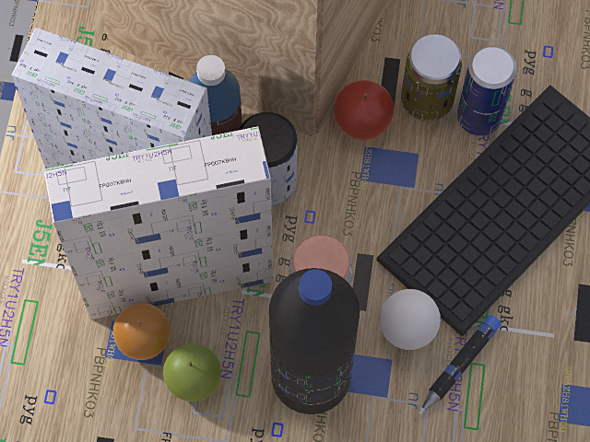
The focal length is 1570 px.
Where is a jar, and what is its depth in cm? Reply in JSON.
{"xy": [430, 77], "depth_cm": 174.3}
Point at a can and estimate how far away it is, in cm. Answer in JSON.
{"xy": [486, 90], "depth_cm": 172.4}
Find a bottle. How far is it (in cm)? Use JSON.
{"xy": [312, 339], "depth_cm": 148.7}
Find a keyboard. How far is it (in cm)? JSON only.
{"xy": [498, 213], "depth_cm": 178.9}
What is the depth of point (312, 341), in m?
1.489
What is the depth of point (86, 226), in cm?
149.9
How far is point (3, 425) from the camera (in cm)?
171.1
